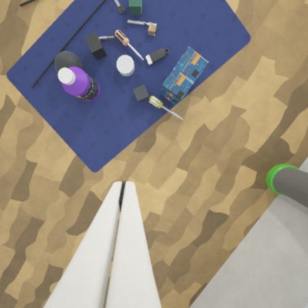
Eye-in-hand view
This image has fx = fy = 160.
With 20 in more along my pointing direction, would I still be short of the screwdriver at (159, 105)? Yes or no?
no
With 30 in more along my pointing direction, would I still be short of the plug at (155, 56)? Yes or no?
no
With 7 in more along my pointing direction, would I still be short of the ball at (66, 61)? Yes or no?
yes
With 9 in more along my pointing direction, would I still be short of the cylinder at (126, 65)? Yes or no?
yes
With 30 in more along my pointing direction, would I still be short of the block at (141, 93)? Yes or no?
no
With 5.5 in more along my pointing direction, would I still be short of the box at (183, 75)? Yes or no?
yes
